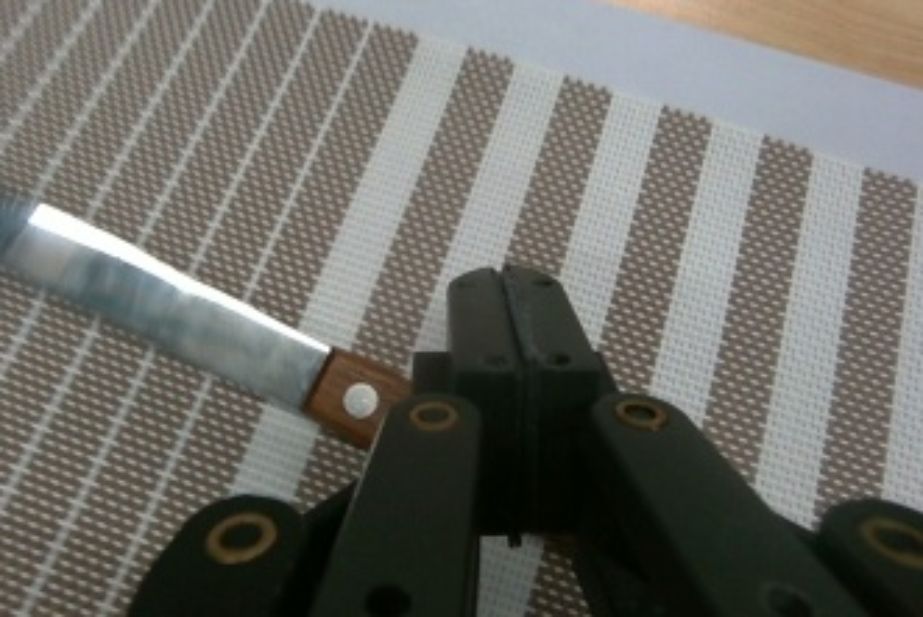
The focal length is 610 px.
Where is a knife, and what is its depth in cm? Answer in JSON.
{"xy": [202, 328], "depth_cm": 11.8}
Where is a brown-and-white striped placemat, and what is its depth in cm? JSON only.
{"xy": [333, 160], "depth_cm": 13.0}
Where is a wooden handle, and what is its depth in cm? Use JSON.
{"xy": [358, 386], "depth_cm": 10.1}
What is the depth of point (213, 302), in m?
0.120
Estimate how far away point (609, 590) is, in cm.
6.8
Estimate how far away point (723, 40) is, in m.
0.141
